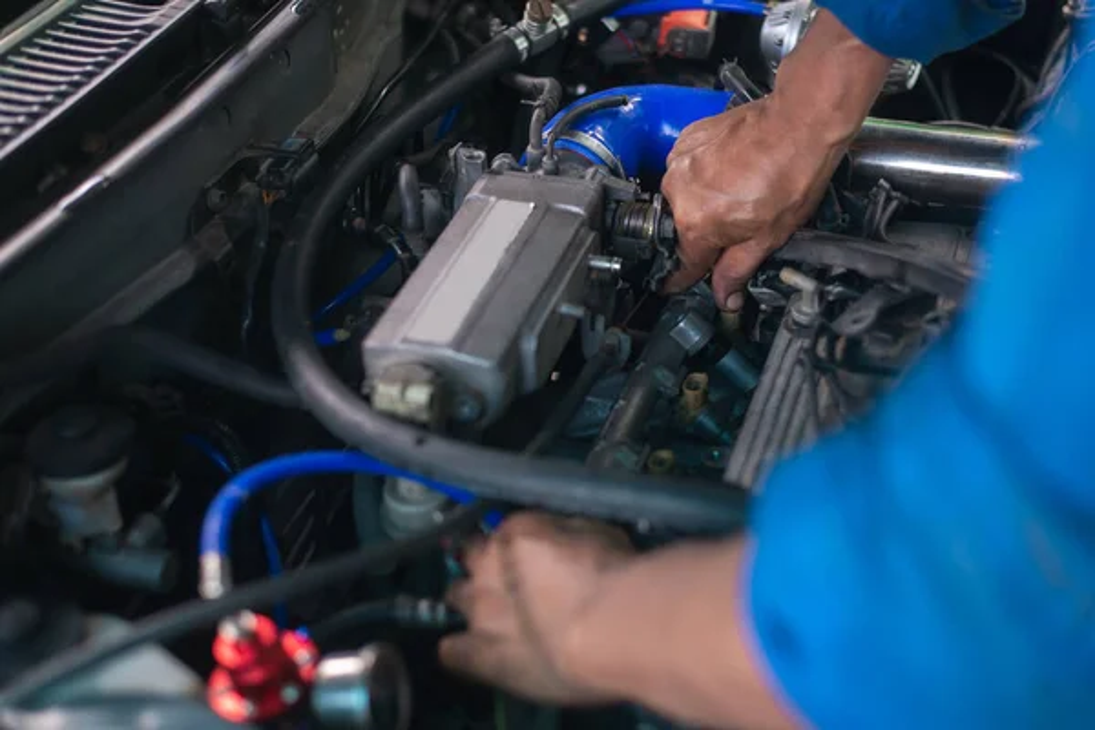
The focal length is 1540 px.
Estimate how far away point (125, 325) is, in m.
0.994
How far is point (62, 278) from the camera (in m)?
0.987
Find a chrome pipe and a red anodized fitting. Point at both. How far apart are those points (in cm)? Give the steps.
Chrome pipe: pixel (935, 161), depth ≈ 119.7 cm
Red anodized fitting: pixel (260, 668), depth ≈ 86.8 cm
Gap in the image plane ≈ 56.7 cm
Depth gap = 119.7 - 86.8 = 32.9 cm
Distance = √(gap in the image plane² + depth gap²) = √(56.7² + 32.9²) = 65.6 cm
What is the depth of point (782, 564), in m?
0.759
